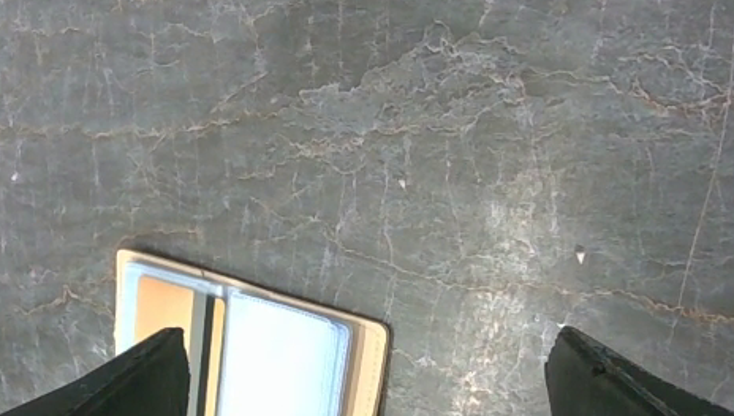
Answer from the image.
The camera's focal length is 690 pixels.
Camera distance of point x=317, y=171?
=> Somewhere near 0.282 m.
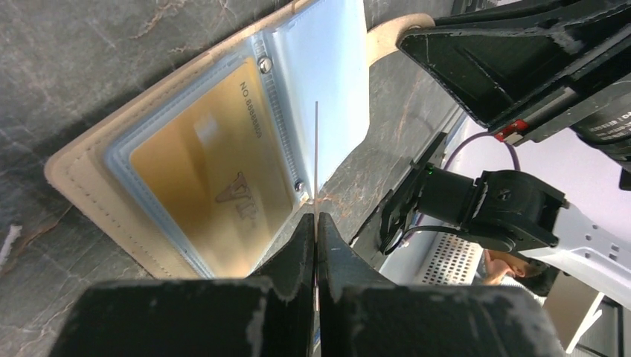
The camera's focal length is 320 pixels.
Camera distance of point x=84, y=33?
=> Somewhere near 0.079 m.
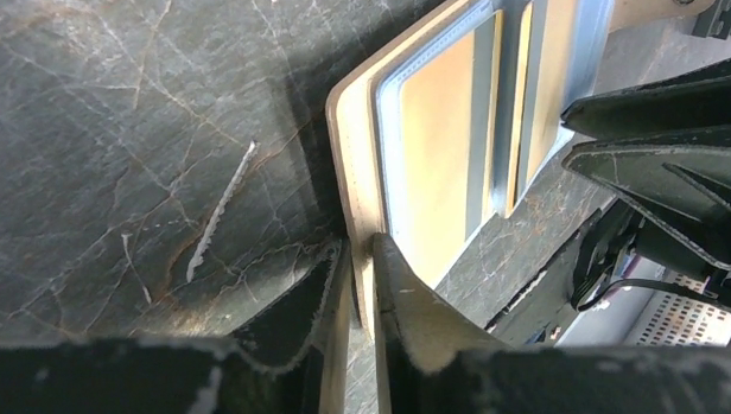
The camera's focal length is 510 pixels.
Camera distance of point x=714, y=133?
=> Somewhere near 0.180 m.
